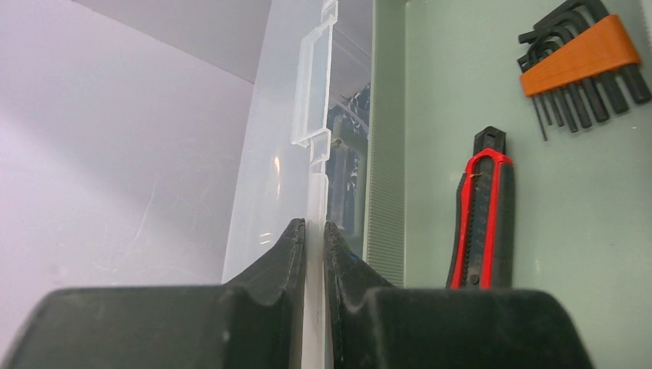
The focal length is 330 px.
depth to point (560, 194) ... 174 mm.
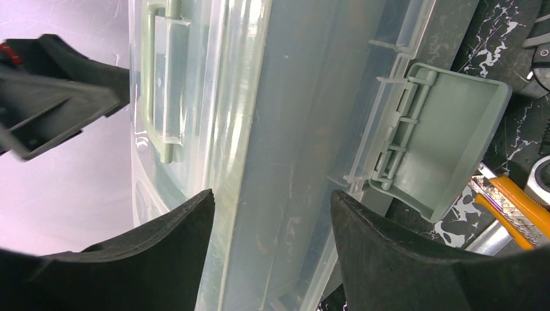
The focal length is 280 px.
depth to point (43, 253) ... 687 mm.
